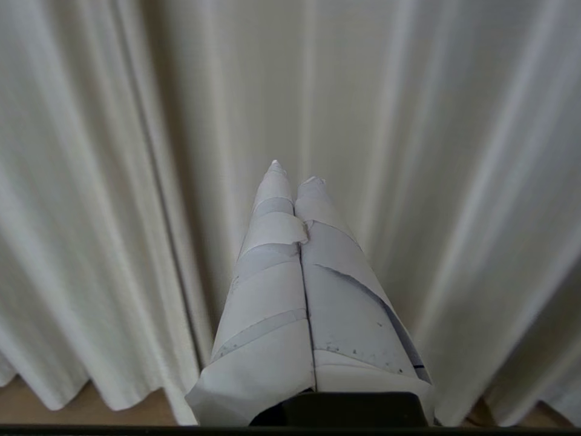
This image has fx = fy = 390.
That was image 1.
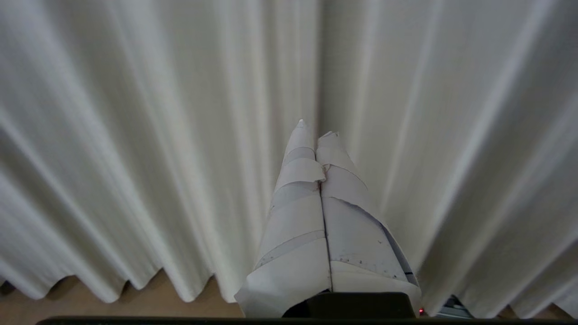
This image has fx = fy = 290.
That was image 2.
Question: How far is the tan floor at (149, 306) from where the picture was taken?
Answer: 113.2 cm.

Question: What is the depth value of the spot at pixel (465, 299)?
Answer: 101.9 cm.

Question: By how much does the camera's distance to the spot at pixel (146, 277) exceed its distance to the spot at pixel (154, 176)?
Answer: 41.0 cm.

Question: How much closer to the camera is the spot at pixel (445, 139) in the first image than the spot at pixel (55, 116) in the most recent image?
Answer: 11.0 cm.

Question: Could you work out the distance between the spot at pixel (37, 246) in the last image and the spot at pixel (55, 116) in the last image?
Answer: 62.4 cm.

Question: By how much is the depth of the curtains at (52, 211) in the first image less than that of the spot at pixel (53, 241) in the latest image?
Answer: 25.4 cm.

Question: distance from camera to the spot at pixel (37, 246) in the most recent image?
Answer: 103.1 cm.

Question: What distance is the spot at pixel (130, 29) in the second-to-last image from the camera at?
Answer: 43.4 cm.

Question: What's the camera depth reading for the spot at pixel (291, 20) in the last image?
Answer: 43.4 cm.

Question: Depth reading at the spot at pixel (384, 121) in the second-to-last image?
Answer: 54.1 cm.

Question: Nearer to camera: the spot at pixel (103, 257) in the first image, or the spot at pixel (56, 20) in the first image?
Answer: The spot at pixel (56, 20) in the first image.

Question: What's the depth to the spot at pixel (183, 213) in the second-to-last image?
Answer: 62.2 cm.

